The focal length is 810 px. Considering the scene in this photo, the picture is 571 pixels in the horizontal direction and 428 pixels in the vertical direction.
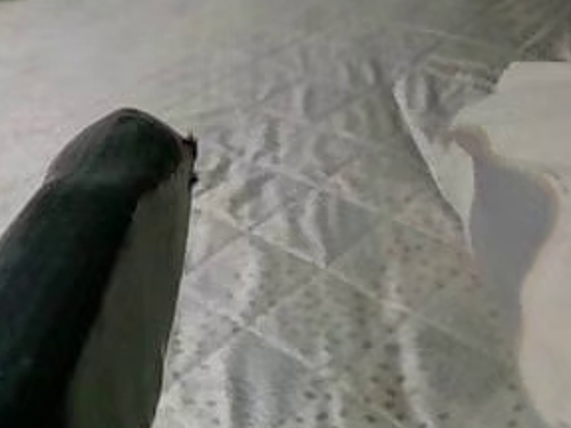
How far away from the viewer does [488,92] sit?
938 millimetres

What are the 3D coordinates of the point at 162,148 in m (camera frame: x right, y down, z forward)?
(-0.014, -0.007, 0.092)

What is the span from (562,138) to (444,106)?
346 millimetres

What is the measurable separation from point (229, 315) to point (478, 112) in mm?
279

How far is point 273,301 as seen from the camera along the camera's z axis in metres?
0.712

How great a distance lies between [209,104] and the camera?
1.013 m

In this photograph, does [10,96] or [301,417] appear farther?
[10,96]

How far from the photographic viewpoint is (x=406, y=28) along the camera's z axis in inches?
43.44

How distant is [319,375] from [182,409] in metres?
0.105

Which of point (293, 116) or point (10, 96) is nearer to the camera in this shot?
point (293, 116)

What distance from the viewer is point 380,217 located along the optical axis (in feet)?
2.568

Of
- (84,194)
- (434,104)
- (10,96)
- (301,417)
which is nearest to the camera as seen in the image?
(84,194)

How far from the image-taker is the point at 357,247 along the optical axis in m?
0.753

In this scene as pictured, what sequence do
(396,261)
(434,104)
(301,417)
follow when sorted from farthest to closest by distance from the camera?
(434,104) → (396,261) → (301,417)

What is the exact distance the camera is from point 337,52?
108.0 cm

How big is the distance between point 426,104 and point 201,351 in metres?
0.420

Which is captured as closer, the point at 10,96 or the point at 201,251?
the point at 201,251

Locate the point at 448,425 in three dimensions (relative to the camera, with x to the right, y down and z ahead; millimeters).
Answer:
(115, 146, 587)

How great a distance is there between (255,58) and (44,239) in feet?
3.450

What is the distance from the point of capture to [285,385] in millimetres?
637

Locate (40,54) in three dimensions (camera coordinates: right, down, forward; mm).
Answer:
(-369, -242, 1229)

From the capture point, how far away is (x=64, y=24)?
1.317 metres

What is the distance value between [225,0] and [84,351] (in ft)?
4.192
